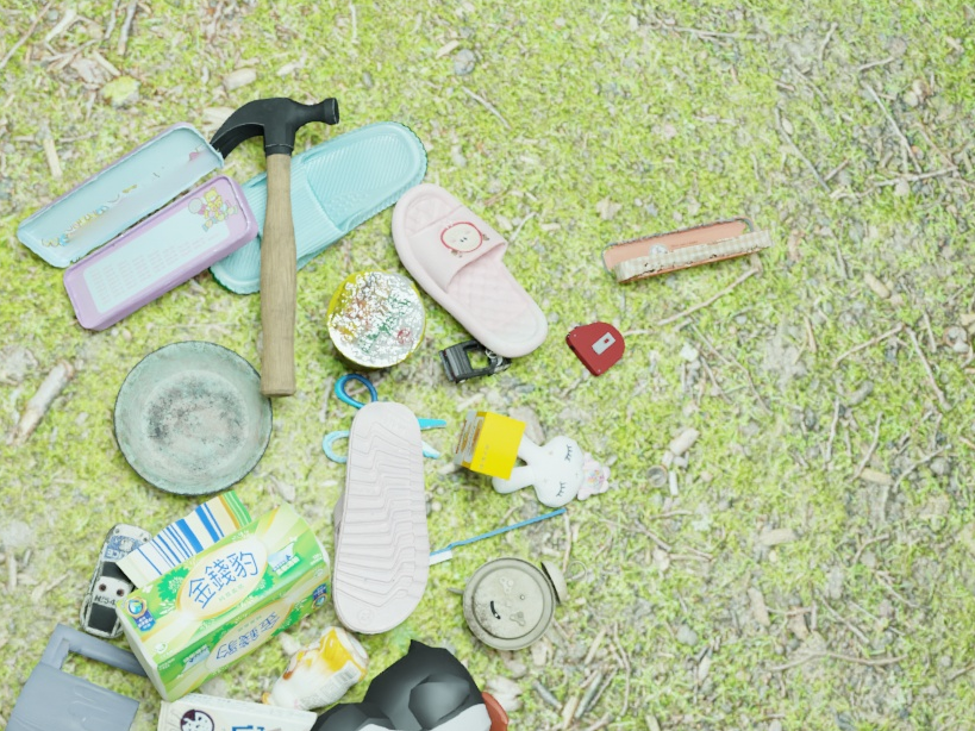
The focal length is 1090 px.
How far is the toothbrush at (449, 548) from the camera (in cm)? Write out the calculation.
Edge pixels: (428, 561), (563, 508)
Actual size parallel to the image plane: about 15.3 cm
Size in pixels = sqrt((563 - 428)^2 + (561 - 508)^2) = 145 px
Depth = focal length * actual size / size in pixels = 1090 * 15.3 / 145 = 115.0 cm
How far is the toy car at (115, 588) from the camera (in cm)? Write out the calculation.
Edge pixels: (130, 525), (97, 637)
Actual size parallel to the image plane: about 11.6 cm
Size in pixels = sqrt((130 - 97)^2 + (637 - 525)^2) = 117 px
Depth = focal length * actual size / size in pixels = 1090 * 11.6 / 117 = 108.1 cm
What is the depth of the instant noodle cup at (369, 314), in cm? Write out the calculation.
Edge pixels: (326, 318), (425, 318)
Actual size parallel to the image plane: about 10.1 cm
Size in pixels = 425 - 326 = 99 px
Depth = focal length * actual size / size in pixels = 1090 * 10.1 / 99 = 111.2 cm
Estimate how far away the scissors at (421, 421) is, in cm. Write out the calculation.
Edge pixels: (323, 452), (438, 452)
Actual size parallel to the image plane: about 12.1 cm
Size in pixels = 438 - 323 = 115 px
Depth = focal length * actual size / size in pixels = 1090 * 12.1 / 115 = 114.7 cm
